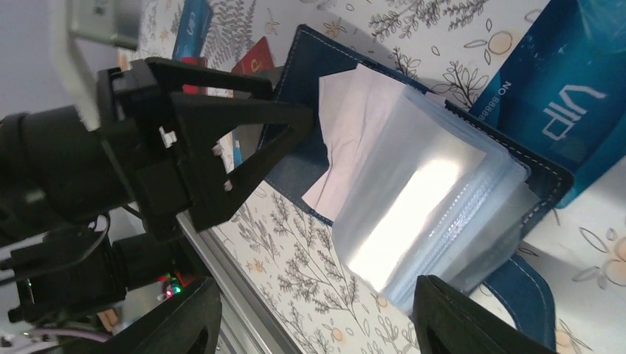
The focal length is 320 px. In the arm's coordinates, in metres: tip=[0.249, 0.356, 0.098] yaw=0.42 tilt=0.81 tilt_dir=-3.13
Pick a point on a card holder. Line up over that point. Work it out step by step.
Card holder: pixel (320, 58)
Going straight down, the gripper lands at: (421, 240)
Offset right in the picture ~ -0.067 m
Offset up in the picture ~ 0.088 m
Picture right, in the arm's axes = (cos(yaw), sin(yaw)) = (cos(0.42), sin(0.42)) = (0.913, 0.408)
Picture up, in the arm's axes = (-sin(yaw), cos(yaw)) = (-0.408, 0.913)
Move = offset right * picture right + offset up * picture up = -0.067 * (0.913, 0.408) + 0.088 * (-0.408, 0.913) = (-0.097, 0.053) m
New position = tip + move = (0.249, 0.356) + (-0.097, 0.053) = (0.152, 0.409) m
Length of the move = sqrt((-0.097)**2 + 0.053**2) = 0.111 m
Lined up already (within 0.02 m)? 0.111 >= 0.02, so no
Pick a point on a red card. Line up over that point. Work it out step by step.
Red card: pixel (257, 62)
Going straight down, the gripper lands at: (421, 240)
Offset right in the picture ~ -0.151 m
Offset up in the picture ~ 0.101 m
Picture right, in the arm's axes = (cos(yaw), sin(yaw)) = (cos(0.42), sin(0.42)) = (0.913, 0.408)
Picture up, in the arm's axes = (-sin(yaw), cos(yaw)) = (-0.408, 0.913)
Move = offset right * picture right + offset up * picture up = -0.151 * (0.913, 0.408) + 0.101 * (-0.408, 0.913) = (-0.179, 0.031) m
New position = tip + move = (0.249, 0.356) + (-0.179, 0.031) = (0.070, 0.387) m
Length of the move = sqrt((-0.179)**2 + 0.031**2) = 0.182 m
Lined up already (within 0.02 m)? 0.182 >= 0.02, so no
